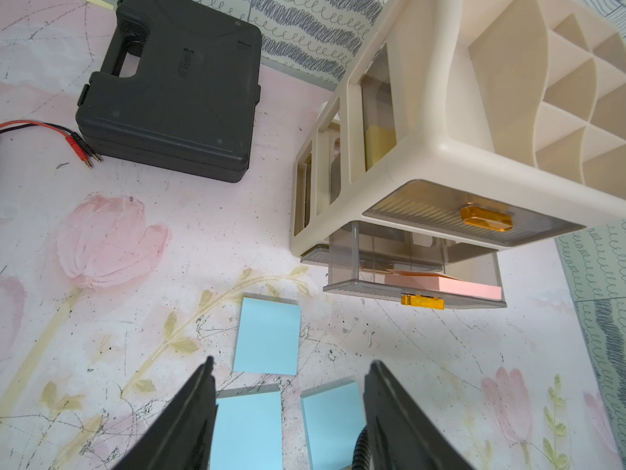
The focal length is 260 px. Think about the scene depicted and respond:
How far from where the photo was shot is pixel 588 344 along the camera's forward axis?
1.931 feet

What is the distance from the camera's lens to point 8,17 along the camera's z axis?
0.301 metres

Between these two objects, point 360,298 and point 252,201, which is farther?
point 360,298

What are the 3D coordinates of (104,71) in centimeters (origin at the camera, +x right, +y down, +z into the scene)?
(-25.2, -18.5, 29.3)

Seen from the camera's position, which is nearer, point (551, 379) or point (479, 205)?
point (479, 205)

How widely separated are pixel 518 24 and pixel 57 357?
488 mm

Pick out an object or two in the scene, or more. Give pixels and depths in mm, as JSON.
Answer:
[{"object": "shut top drawer", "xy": [428, 212], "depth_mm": 221}]

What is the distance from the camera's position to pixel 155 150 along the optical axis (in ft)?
0.949

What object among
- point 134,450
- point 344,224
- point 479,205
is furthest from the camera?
point 344,224

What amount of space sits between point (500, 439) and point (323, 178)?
0.456 meters

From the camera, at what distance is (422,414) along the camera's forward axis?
0.241ft

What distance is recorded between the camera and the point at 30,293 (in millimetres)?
243

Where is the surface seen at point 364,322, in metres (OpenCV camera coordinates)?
(0.071, 0.117, 0.390)

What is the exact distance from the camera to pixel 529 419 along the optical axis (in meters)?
0.465

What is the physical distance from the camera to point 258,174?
0.389m

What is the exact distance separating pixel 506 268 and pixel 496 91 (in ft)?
1.441

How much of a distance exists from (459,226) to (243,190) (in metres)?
0.267

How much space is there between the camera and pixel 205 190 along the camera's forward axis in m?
0.348
